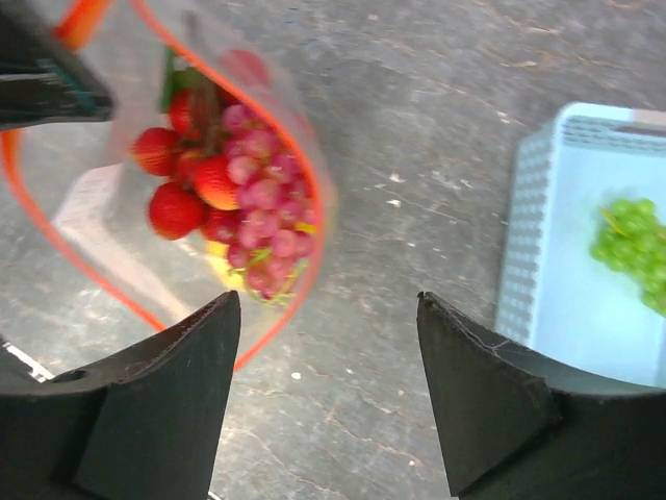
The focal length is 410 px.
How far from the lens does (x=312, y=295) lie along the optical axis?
411 mm

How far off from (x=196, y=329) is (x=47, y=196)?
1.234ft

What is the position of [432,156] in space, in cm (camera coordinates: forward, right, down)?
(41.0, 10.1, -9.6)

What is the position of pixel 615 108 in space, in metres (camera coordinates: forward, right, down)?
(0.334, 0.235, -0.118)

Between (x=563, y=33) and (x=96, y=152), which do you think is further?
(x=563, y=33)

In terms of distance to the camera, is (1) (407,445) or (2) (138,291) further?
(1) (407,445)

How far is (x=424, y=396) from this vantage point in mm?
427

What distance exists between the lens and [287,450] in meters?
0.42

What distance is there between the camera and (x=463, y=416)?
99 mm

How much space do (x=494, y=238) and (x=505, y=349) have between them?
355mm

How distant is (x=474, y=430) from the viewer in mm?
92

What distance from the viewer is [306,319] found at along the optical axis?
16.24 inches

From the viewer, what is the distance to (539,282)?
34.3cm

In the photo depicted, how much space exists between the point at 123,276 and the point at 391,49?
34.7 cm

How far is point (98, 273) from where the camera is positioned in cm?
39.3

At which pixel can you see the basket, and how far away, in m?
[541,260], 0.342 m

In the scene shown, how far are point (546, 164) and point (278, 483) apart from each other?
40.7 cm
